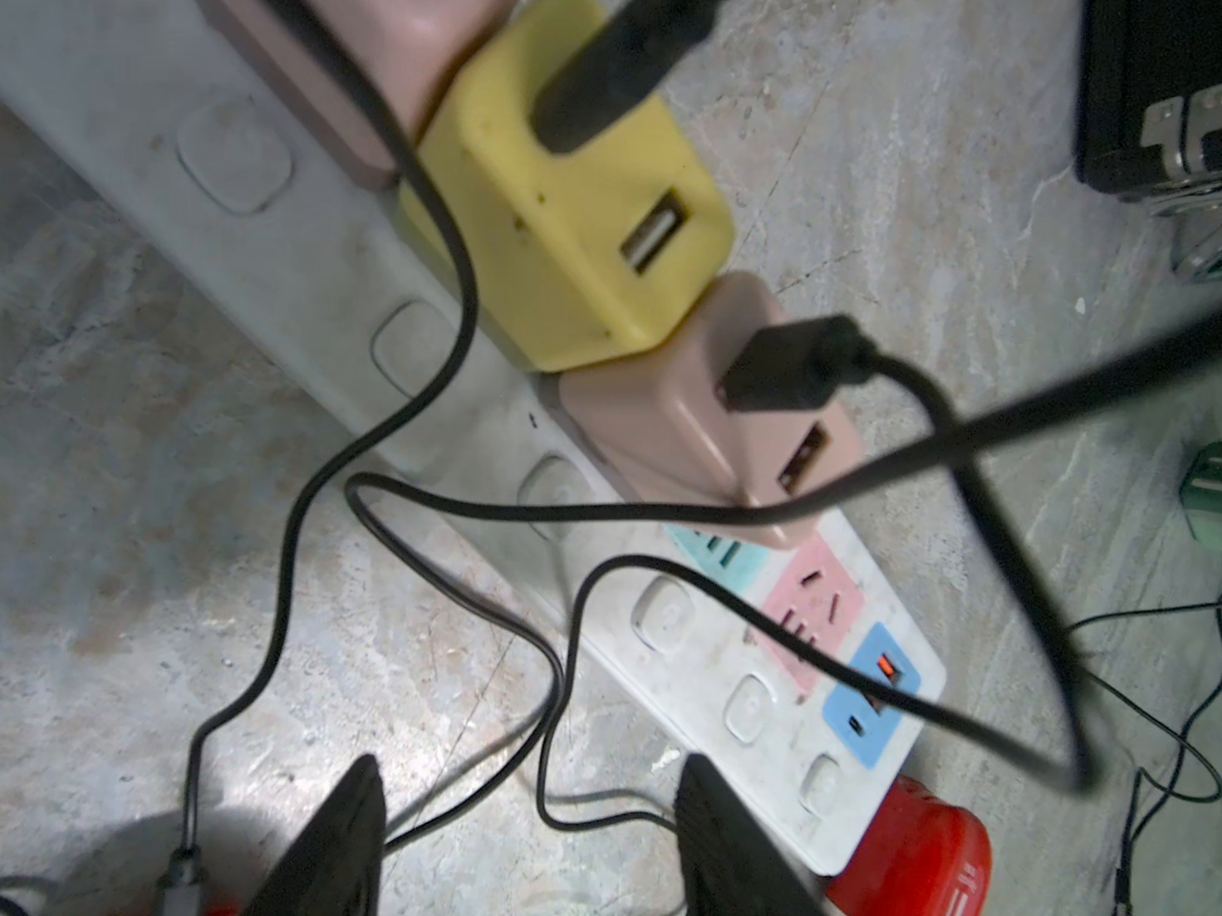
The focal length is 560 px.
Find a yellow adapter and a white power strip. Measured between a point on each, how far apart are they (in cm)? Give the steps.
Yellow adapter: pixel (599, 231), depth ≈ 7.2 cm
White power strip: pixel (84, 34), depth ≈ 8.5 cm
Gap in the image plane ≈ 8.4 cm
Depth gap = 8.5 - 7.2 = 1.3 cm
Straight-line distance = √(gap in the image plane² + depth gap²) = √(8.4² + 1.3²) = 8.5 cm
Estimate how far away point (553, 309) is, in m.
0.082
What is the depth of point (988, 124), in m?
0.220
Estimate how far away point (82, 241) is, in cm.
11.0
